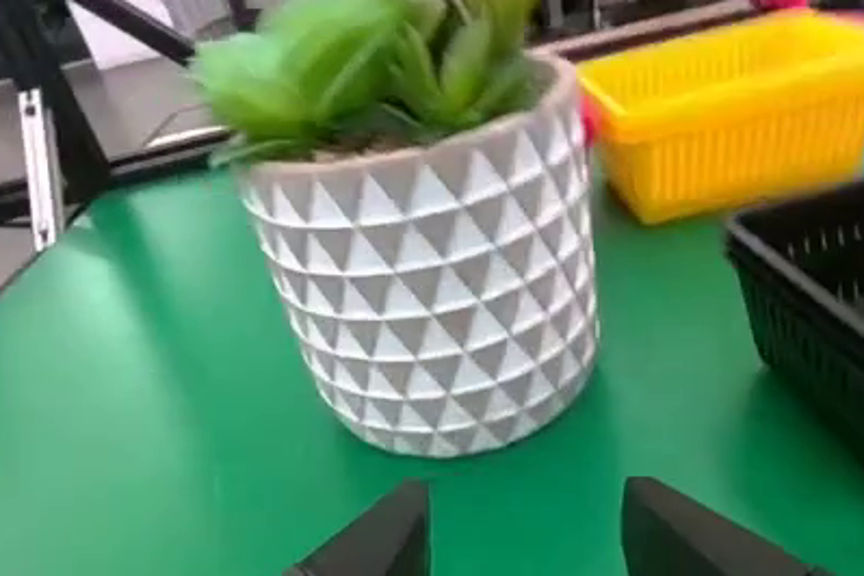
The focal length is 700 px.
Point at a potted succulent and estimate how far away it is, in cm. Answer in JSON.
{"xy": [403, 152], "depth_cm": 21.3}
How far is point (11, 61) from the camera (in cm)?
63.3
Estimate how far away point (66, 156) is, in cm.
66.5
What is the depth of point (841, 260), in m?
0.288
